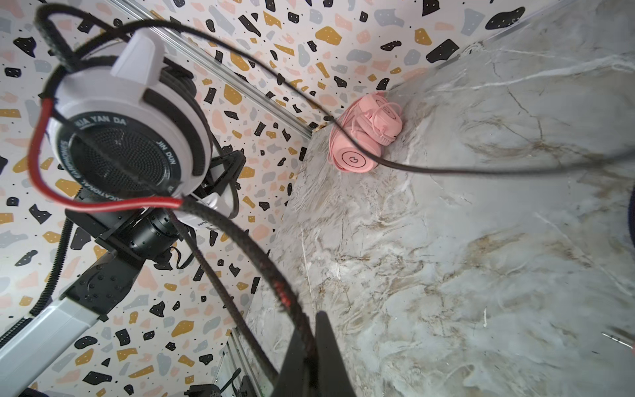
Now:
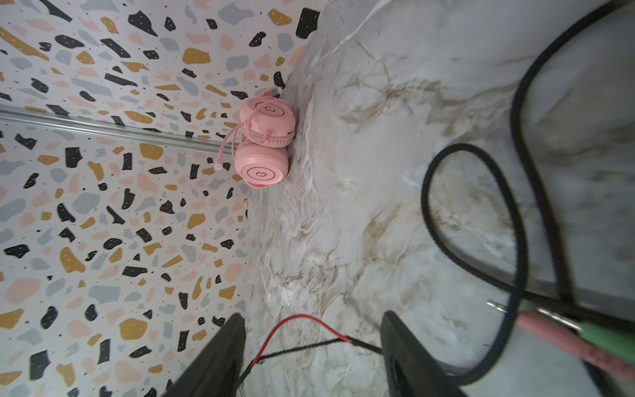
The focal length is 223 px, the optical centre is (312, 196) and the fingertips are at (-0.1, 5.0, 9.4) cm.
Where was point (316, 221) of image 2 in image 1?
[404, 219]
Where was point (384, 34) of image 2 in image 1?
[546, 97]
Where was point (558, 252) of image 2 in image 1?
out of view
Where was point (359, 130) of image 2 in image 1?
[488, 162]
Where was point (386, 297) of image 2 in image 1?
[484, 298]
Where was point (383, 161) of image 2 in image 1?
[514, 194]
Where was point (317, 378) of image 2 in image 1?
[365, 345]
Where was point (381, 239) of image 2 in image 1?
[492, 253]
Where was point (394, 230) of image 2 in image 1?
[510, 250]
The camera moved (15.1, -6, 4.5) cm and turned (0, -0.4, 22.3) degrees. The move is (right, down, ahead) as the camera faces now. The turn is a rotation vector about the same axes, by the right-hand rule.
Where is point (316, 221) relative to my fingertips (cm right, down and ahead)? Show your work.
Same point in image 1: (404, 219)
Lens distortion: small
Without the rotation = (404, 219) rotated by (0, 0.4, -22.3) degrees = (408, 182)
Disparity in x = 408 - 316 = 92 px
Pixels from centre = 408 - 312 = 96 px
Depth = (focal length × move right - pixels from centre × move ahead) / disparity = (223 × 15.1 - 96 × 4.5) / 92 = (3367.3 - 432) / 92 = 2935.3 / 92 = 31.9 cm
Right of the camera ≈ 0.5 cm
Down from the camera ≈ 3.4 cm
Offset = (right, down, depth) - fingertips = (0.5, 3.4, 31.9) - (-0.1, 5.0, 9.4) = (0.6, -1.6, 22.5) cm
Between the fingers? no
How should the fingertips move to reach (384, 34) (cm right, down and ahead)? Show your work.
Same point in image 1: (546, 97)
Lens distortion: small
Without the rotation = (546, 97) rotated by (0, 0.4, -22.3) degrees = (494, 14)
Disparity in x = 494 - 384 = 110 px
Pixels from centre = 494 - 312 = 182 px
Depth = (focal length × move right - pixels from centre × move ahead) / disparity = (223 × 15.1 - 182 × 4.5) / 110 = (3367.3 - 819) / 110 = 2548.3 / 110 = 23.2 cm
Right of the camera ≈ 7.5 cm
Down from the camera ≈ -15.8 cm
Offset = (right, down, depth) - fingertips = (7.5, -15.8, 23.2) - (-0.1, 5.0, 9.4) = (7.6, -20.8, 13.8) cm
Between the fingers? no
